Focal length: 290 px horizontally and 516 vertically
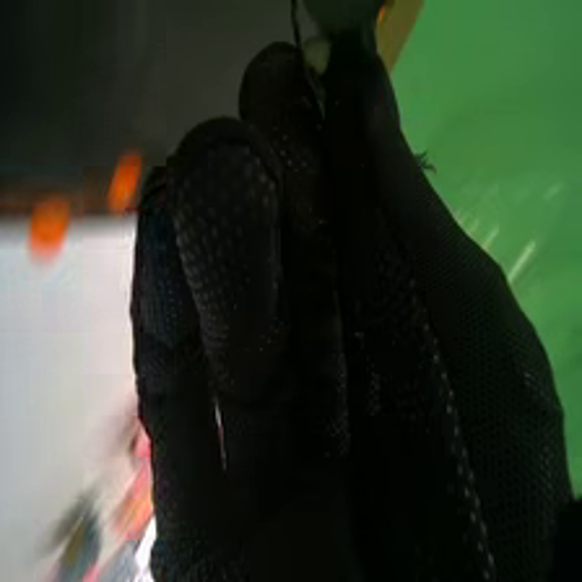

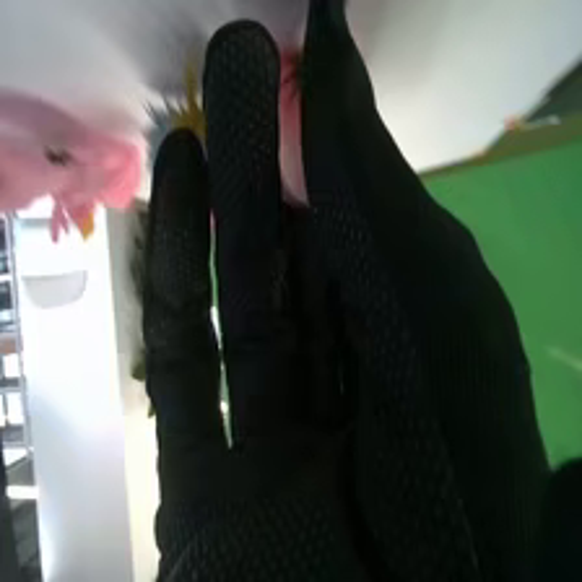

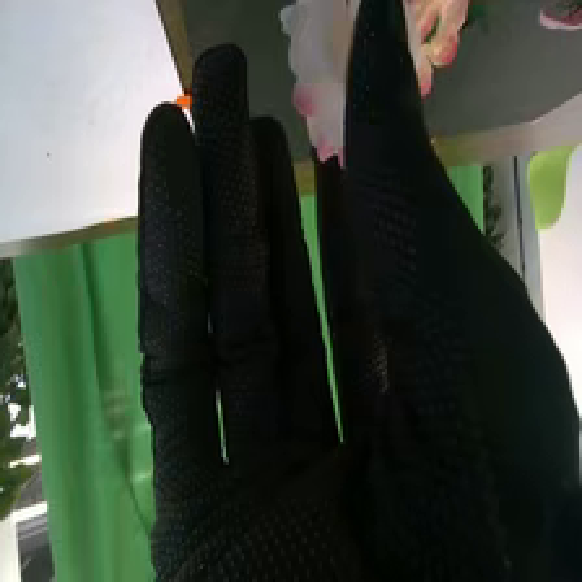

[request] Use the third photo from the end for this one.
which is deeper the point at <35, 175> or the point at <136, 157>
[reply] It would be the point at <136, 157>.
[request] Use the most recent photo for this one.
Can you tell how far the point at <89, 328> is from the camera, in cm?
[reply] Maybe 119.1 cm.
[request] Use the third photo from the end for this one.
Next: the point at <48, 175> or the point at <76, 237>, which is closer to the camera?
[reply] The point at <48, 175> is in front.
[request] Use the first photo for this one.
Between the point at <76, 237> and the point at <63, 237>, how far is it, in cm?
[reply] About 0.5 cm apart.
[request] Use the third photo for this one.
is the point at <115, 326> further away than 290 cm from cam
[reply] No
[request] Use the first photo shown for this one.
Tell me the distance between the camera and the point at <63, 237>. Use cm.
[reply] I'd estimate 12.7 cm.
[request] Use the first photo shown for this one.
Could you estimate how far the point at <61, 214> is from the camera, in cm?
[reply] Somewhere near 12.1 cm.
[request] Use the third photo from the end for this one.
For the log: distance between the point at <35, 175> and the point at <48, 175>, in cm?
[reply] Around 0.4 cm.
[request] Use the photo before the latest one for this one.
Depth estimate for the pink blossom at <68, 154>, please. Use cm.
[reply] Approximately 13.5 cm.
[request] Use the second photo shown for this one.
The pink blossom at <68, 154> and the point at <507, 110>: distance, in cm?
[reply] Around 26.4 cm, point to point.
